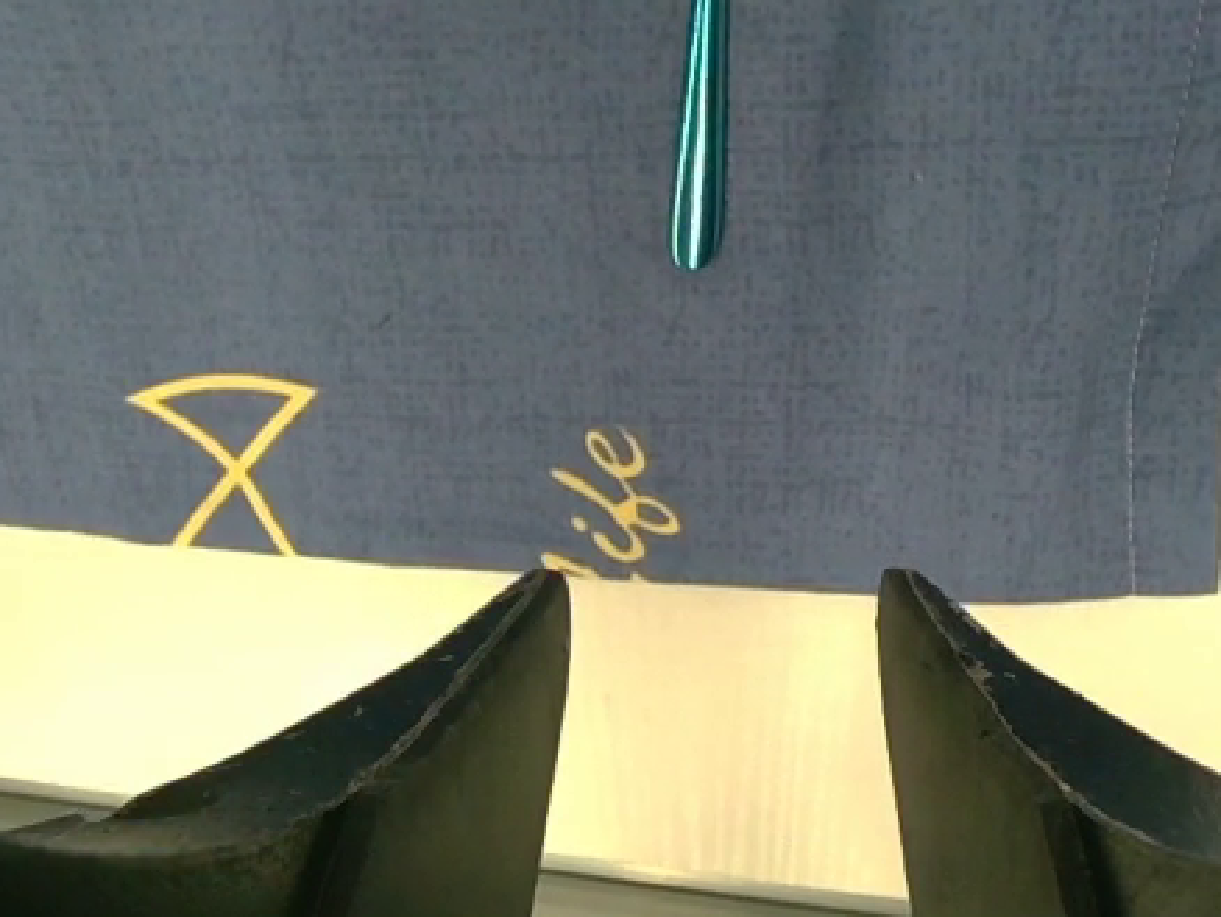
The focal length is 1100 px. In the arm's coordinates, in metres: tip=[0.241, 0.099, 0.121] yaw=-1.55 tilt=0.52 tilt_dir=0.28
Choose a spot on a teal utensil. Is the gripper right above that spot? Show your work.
Teal utensil: at (695, 235)
Going straight down, the gripper lands at: (794, 355)
Error right in the picture ~ -0.022 m
Error up in the picture ~ 0.026 m
Picture right, in the arm's axes = (cos(yaw), sin(yaw)) = (cos(-1.55), sin(-1.55)) = (0.021, -1.000)
Picture up, in the arm's axes = (-sin(yaw), cos(yaw)) = (1.000, 0.021)
Move = error right * picture right + error up * picture up = -0.022 * (0.021, -1.000) + 0.026 * (1.000, 0.021) = (0.026, 0.023) m
New position = tip + move = (0.241, 0.099) + (0.026, 0.023) = (0.267, 0.122) m
Length of the move = sqrt(0.026**2 + 0.023**2) = 0.035 m
Lined up (within 0.02 m)? 0.035 >= 0.02, so no
